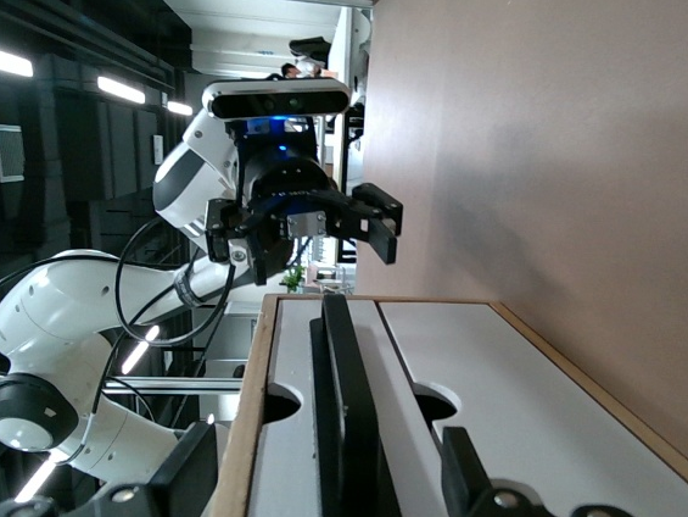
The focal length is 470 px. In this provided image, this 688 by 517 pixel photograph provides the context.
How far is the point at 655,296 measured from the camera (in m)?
0.221

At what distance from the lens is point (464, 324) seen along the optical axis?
33.3 centimetres

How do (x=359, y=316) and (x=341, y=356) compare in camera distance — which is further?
(x=359, y=316)

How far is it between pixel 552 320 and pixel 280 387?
0.191 metres

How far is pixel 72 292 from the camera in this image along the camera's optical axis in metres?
0.543

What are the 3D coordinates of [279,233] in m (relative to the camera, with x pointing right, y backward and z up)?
(-0.052, -0.385, 0.020)

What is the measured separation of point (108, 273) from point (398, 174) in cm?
50.7

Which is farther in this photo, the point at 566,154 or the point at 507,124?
the point at 507,124

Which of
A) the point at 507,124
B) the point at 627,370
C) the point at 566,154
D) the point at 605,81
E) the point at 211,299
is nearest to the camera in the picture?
the point at 627,370

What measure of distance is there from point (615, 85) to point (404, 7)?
0.683m

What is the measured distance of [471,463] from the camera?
0.406 feet

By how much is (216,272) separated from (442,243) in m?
0.268

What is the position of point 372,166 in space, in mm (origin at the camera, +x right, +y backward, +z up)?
(71, -1190, 231)

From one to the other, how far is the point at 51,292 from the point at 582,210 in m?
0.548

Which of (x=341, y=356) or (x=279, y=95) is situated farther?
(x=279, y=95)

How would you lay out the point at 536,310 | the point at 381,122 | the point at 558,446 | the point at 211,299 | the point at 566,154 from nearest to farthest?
the point at 558,446 < the point at 566,154 < the point at 536,310 < the point at 211,299 < the point at 381,122

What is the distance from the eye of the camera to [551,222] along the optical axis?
1.061ft

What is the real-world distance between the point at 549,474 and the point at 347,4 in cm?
134.4

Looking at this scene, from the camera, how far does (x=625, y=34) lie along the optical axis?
0.829 ft

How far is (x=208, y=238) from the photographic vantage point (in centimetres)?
39.3

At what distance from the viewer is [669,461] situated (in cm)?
18.9

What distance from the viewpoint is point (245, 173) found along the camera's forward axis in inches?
15.69

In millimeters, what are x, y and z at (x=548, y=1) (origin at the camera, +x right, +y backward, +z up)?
(149, -339, 187)
